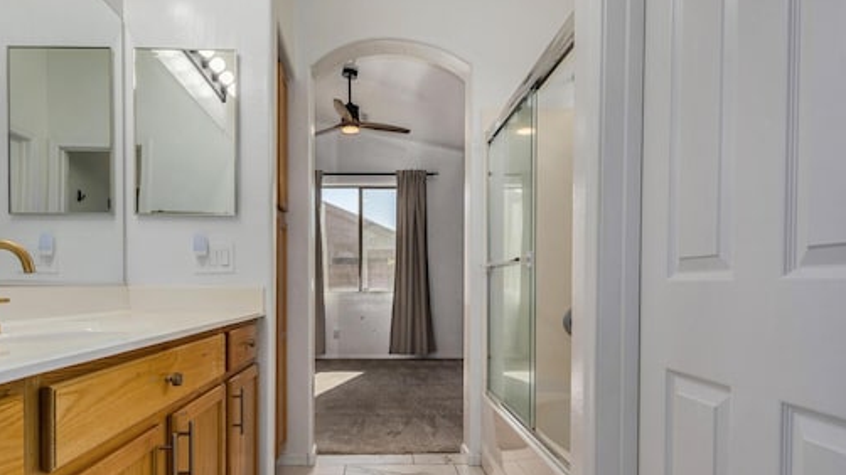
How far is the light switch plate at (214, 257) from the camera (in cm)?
195.6
